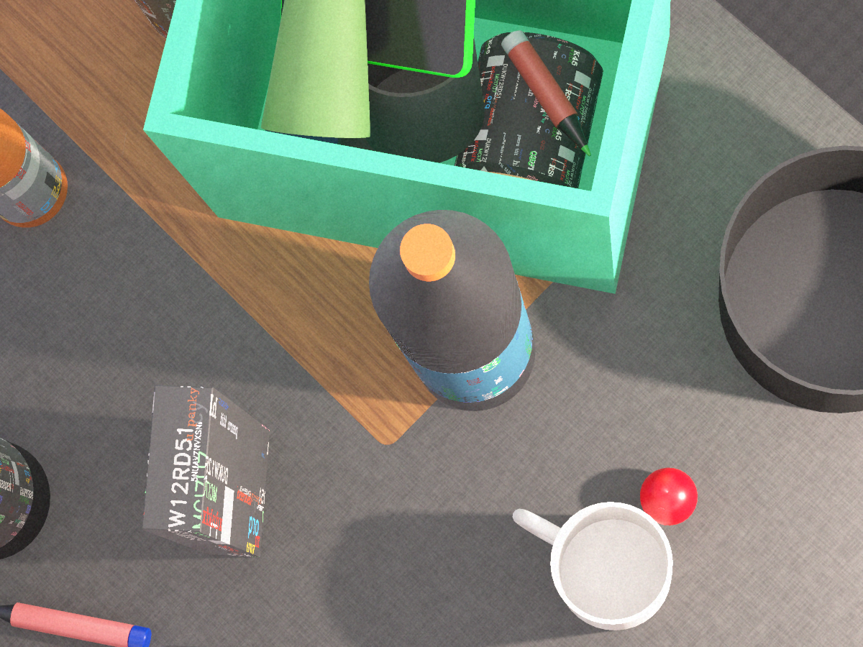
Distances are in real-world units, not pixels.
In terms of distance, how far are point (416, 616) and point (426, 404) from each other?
15.1 cm

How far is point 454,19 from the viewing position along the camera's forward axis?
121.8 cm

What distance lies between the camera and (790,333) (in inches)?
54.19

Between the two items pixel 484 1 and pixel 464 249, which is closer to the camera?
pixel 464 249

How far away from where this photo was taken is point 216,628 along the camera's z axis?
138.4 centimetres

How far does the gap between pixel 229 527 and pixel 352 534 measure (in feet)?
0.420

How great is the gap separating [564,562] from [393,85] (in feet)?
1.169

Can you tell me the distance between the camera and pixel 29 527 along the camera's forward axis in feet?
4.553

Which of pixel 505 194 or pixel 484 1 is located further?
pixel 484 1

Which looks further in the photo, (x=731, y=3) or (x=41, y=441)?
(x=731, y=3)

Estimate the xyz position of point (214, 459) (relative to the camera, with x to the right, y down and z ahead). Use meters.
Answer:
(-0.138, 0.086, 1.237)

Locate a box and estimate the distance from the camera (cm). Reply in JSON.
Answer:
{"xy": [205, 472], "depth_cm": 121.5}

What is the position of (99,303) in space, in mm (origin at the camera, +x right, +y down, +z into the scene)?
(-246, -15, 1442)

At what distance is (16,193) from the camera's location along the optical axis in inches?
54.49

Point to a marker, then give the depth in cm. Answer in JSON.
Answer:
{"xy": [544, 87], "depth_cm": 132.2}

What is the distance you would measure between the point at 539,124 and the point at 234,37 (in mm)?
220

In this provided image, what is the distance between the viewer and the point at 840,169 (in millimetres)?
1347

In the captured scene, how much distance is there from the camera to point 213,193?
136.6cm

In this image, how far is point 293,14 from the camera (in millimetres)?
1231
